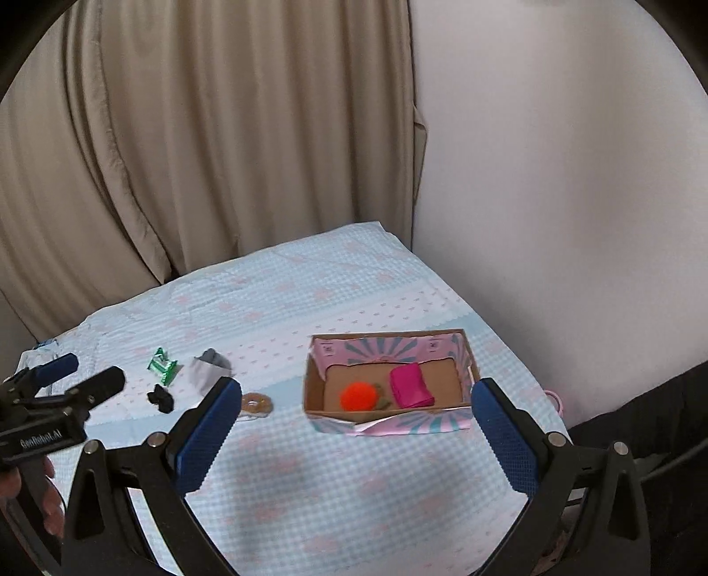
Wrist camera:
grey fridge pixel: not in frame
the spot at (x=276, y=211) camera distance: 40 in
the bed at pixel (x=354, y=479) depth from viewpoint: 18 in
pink-and-blue patterned cardboard box in frame: yes
dist the spot at (x=240, y=483) to the orange pompom at pixel (x=359, y=397): 13 in
closer to camera (the spot at (x=305, y=202) vs the spot at (x=170, y=406)): the spot at (x=170, y=406)
